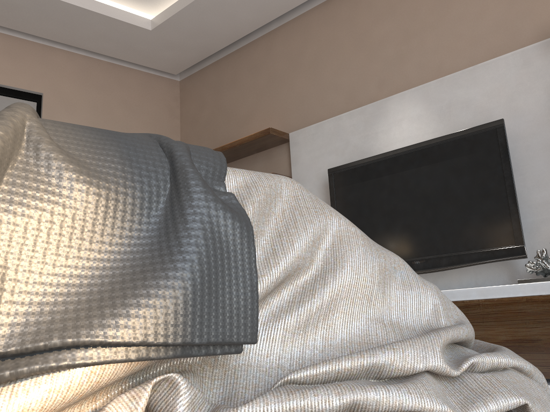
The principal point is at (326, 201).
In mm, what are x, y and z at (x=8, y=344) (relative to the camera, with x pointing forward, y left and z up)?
(338, 228, -103)

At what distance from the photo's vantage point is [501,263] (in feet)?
7.85

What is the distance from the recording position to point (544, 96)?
2.36 m

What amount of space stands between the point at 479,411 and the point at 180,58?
407cm

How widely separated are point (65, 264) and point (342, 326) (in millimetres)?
308

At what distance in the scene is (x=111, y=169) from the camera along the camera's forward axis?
0.46m

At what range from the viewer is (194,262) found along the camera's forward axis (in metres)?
0.45

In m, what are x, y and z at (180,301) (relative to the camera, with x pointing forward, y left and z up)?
(0.42, 0.13, -0.09)

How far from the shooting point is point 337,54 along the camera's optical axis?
328 cm

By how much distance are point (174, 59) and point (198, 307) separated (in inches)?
158

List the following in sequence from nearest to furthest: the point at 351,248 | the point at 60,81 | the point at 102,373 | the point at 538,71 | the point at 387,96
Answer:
1. the point at 102,373
2. the point at 351,248
3. the point at 538,71
4. the point at 387,96
5. the point at 60,81

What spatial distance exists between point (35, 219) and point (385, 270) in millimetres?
410

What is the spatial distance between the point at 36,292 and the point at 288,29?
3523 millimetres

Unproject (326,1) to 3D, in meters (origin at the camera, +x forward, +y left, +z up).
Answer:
(3.40, 0.00, 1.44)

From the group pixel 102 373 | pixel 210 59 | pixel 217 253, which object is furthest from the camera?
pixel 210 59

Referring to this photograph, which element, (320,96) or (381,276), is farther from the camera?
(320,96)

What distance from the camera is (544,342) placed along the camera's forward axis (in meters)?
1.86

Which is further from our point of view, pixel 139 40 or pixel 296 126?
pixel 139 40

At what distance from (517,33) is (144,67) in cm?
313

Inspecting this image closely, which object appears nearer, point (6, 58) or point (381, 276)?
point (381, 276)

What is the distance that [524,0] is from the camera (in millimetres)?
2529

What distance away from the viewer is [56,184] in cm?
41

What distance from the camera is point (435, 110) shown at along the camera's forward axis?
2723 millimetres
